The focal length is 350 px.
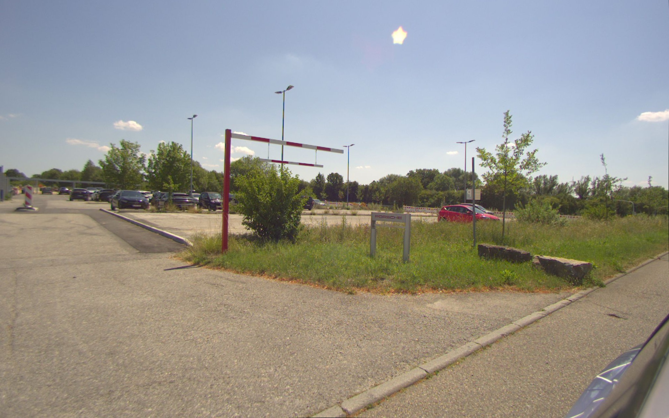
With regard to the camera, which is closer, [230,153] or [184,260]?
[184,260]

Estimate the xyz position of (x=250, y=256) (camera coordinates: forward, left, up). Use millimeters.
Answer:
(7193, 1658, -1033)

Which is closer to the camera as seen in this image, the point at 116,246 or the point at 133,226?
the point at 116,246

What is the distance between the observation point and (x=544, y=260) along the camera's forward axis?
7.43 meters

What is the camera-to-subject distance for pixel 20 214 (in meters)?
17.0

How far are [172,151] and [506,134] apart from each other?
5088 cm

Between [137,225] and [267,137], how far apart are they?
870cm

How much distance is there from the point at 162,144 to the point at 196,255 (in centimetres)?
5254

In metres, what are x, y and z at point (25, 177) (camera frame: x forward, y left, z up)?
(66.47, 58.48, 5.15)

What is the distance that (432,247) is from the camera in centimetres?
946

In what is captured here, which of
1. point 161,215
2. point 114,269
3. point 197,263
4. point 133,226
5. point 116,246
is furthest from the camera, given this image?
point 161,215

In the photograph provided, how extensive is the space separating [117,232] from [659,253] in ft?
59.4

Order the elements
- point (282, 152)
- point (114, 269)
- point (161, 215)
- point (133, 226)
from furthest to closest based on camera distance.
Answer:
point (282, 152), point (161, 215), point (133, 226), point (114, 269)

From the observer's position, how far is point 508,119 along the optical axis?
12859 mm

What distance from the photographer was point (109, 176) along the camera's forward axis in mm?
48348

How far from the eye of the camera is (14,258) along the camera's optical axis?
680cm

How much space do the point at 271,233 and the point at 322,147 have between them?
2678 mm

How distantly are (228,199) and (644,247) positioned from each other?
1460 centimetres

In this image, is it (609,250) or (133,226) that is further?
(133,226)

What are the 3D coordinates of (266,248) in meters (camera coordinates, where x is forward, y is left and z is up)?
(8.12, 1.49, -0.98)

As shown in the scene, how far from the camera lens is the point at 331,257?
7.13 metres

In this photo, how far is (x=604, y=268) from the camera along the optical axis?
7905 mm

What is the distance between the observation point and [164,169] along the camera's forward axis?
5259 cm
